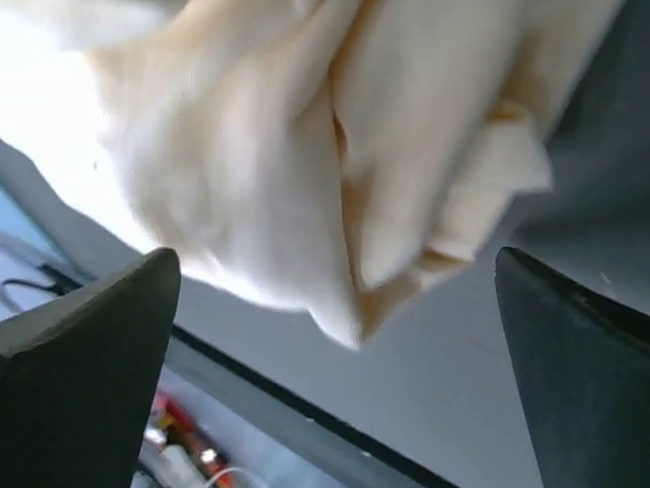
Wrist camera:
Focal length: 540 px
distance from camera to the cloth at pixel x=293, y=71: 0.101 m
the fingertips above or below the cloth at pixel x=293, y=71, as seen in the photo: below
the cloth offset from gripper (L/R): left by 0.007 m
